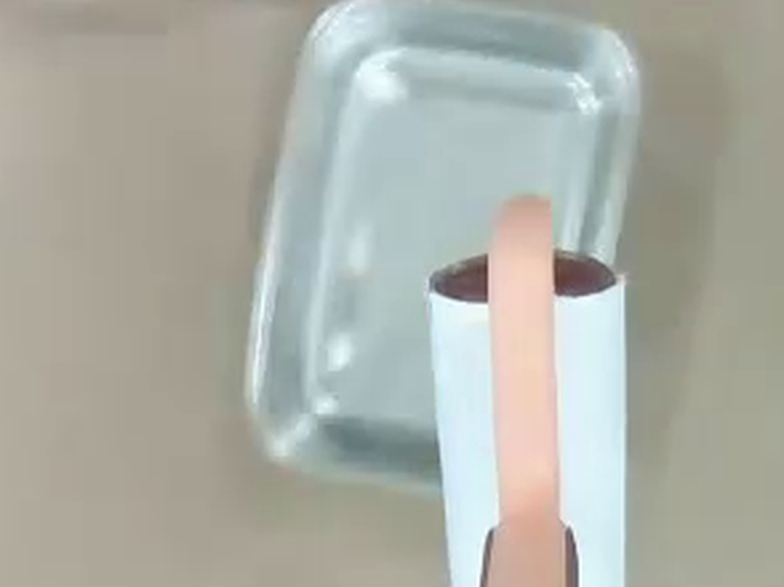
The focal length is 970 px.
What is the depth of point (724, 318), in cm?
41.3
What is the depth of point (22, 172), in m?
0.406
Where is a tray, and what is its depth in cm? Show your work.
Position in the image: (436, 108)
Opposite edges: (399, 483), (482, 4)
Size in pixels = √((482 − 399)² + (483 − 4)²) = 486 px
True size ≈ 18.7 cm
Distance from the camera = focal length × true size ÷ size in pixels = 970 × 18.7 ÷ 486 = 37.3 cm
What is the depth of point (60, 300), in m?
0.415
